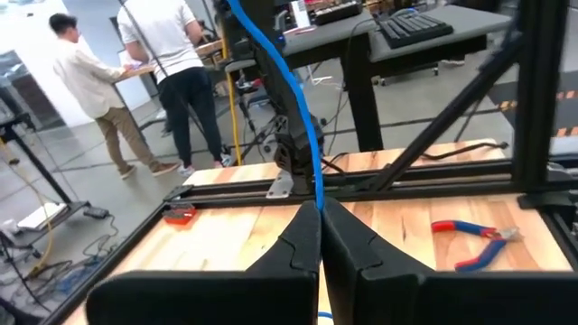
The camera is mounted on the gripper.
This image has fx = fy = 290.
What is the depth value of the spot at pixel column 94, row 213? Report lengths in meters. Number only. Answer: 2.52
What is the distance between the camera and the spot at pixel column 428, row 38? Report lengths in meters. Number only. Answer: 0.76
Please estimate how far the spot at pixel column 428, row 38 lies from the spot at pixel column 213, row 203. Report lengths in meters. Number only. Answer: 0.69
